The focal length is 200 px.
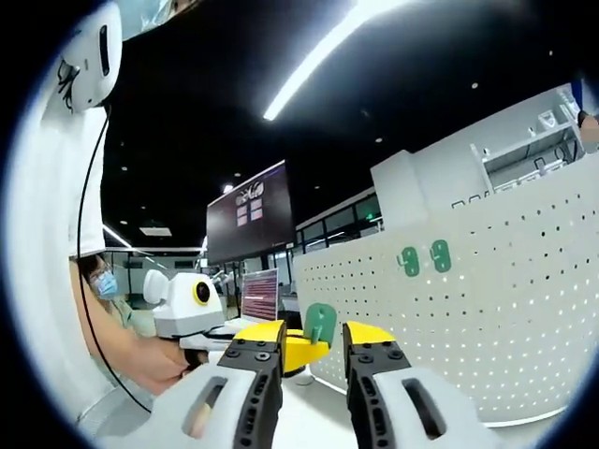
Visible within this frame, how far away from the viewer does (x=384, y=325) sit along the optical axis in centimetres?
29.9

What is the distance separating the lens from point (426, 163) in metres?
2.460

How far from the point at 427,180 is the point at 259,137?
2382 millimetres

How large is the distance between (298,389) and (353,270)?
373mm

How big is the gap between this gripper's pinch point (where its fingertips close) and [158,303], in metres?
0.172

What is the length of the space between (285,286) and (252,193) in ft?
13.416

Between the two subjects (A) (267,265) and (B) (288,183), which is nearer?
(B) (288,183)

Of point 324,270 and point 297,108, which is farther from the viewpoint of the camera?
point 297,108

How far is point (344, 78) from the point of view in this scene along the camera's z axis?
1541 millimetres

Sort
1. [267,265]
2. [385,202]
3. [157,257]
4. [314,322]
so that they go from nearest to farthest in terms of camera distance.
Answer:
[314,322] < [267,265] < [385,202] < [157,257]

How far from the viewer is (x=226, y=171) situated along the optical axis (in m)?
2.731

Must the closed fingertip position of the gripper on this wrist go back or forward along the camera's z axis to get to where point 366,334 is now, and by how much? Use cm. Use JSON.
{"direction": "back", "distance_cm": 3.8}

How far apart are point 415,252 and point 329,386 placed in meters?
0.421

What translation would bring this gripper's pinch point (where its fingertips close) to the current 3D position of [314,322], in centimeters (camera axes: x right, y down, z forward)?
(-0.8, 2.0, 2.4)

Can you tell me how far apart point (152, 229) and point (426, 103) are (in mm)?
6236

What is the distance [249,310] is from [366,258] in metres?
0.763

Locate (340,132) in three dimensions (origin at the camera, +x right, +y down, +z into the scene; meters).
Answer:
(0.390, -1.294, 2.362)

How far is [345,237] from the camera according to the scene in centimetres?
434.4

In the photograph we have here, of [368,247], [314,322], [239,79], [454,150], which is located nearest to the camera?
[314,322]

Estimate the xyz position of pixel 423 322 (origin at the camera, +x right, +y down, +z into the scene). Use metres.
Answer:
(0.169, 0.138, 0.240)

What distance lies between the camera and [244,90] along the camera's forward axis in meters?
1.508

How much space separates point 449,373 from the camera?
0.183 metres

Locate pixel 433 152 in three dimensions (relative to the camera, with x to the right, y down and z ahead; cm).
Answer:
(181.0, -115.7, 233.9)

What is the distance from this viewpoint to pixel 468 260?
7.61 inches

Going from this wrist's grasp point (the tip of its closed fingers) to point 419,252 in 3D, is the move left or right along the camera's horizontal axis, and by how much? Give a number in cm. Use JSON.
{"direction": "right", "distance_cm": 14.7}

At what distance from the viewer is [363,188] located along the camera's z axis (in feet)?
12.291

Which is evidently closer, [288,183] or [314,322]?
[314,322]
